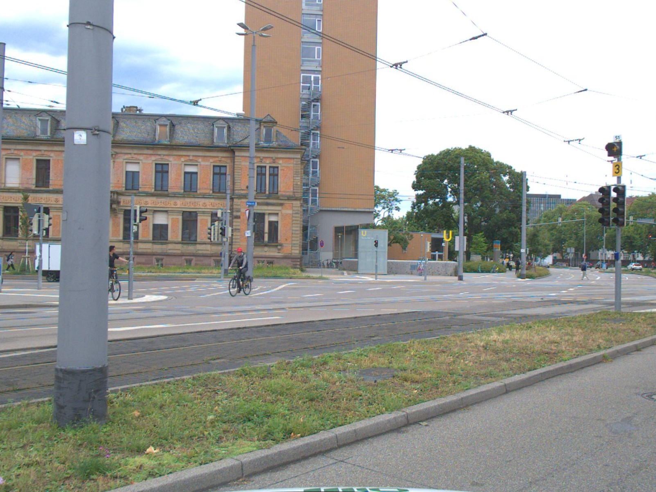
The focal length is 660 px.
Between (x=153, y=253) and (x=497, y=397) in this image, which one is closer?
(x=497, y=397)

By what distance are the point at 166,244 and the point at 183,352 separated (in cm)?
5174

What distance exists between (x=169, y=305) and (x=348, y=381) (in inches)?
565

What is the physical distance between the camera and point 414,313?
58.8ft

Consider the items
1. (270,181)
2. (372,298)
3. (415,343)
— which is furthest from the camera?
(270,181)

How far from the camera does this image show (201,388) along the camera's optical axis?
708cm

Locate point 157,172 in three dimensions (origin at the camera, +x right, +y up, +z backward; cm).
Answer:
(-1553, 636, -6020)

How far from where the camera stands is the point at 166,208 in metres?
60.0

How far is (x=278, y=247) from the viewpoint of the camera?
198ft

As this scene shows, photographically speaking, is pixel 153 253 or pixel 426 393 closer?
pixel 426 393

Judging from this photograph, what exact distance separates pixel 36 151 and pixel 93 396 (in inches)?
2347

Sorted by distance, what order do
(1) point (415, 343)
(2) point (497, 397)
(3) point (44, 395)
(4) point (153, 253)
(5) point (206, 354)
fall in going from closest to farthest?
(3) point (44, 395), (2) point (497, 397), (5) point (206, 354), (1) point (415, 343), (4) point (153, 253)

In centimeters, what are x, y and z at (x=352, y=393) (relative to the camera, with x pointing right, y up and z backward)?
(24, -140, -660)

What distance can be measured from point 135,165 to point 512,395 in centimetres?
5694

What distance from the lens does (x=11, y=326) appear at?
13.4 m

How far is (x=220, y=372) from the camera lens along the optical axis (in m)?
7.48

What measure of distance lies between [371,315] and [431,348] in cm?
703

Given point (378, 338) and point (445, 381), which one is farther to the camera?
point (378, 338)

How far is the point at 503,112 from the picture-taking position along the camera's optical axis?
1921cm

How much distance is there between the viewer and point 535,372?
8.05 m

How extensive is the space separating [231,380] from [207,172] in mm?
54823

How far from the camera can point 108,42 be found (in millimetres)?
5224

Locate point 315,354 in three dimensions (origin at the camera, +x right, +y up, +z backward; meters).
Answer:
(-0.17, -1.41, -9.01)
